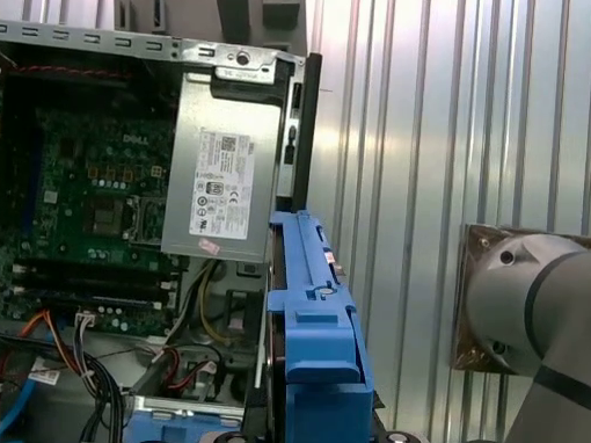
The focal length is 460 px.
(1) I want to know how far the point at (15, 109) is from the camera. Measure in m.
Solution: 0.418 m.
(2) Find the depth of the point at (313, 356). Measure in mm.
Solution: Maybe 108 mm.
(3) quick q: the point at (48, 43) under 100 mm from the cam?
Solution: No.
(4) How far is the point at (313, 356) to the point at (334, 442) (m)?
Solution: The distance is about 0.022 m.
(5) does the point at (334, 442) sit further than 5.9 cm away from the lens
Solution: Yes.
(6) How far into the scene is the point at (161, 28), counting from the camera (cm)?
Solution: The camera is 47.4 cm from the point at (161, 28).
